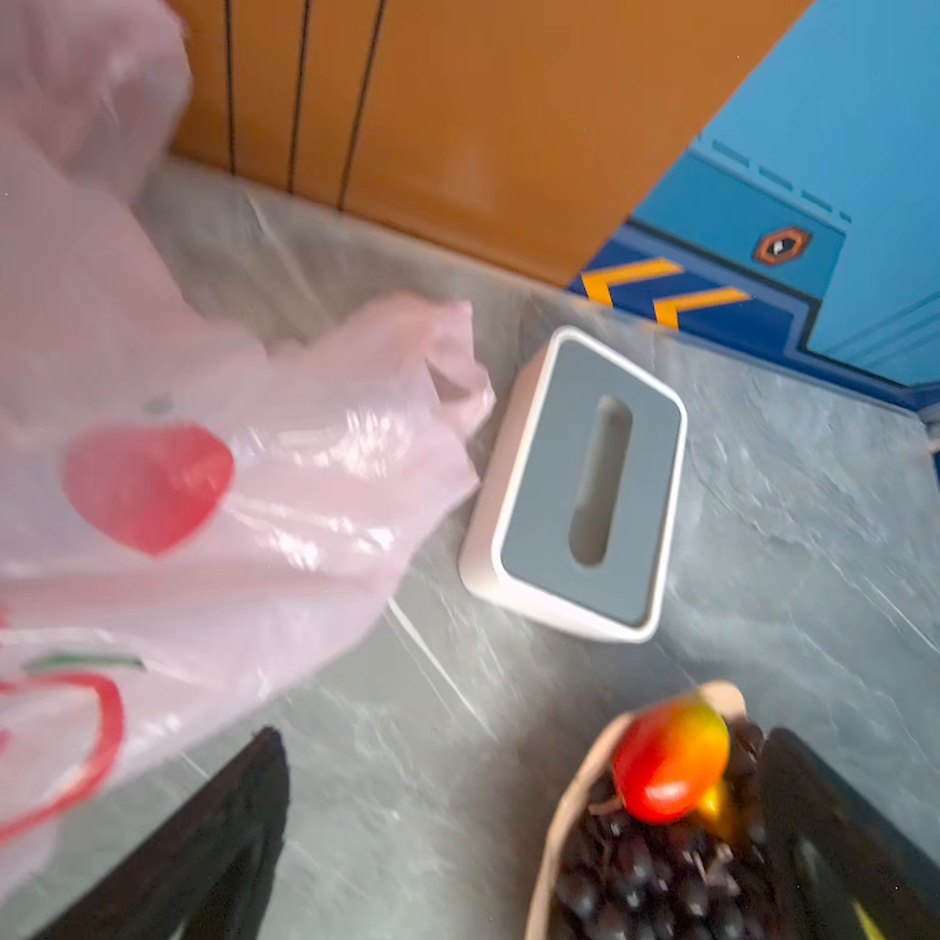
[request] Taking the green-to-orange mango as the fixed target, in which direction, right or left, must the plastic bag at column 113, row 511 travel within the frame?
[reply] Right
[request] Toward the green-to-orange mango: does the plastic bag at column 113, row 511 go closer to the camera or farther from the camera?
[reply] Farther
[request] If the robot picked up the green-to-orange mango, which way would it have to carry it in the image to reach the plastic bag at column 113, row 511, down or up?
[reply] Up
